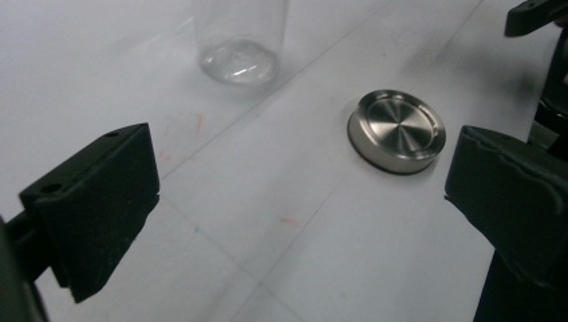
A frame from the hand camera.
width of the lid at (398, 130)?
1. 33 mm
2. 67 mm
2.
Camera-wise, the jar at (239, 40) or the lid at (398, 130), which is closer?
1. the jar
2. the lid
2.
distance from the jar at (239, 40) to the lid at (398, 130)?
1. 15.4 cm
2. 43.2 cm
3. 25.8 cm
1.
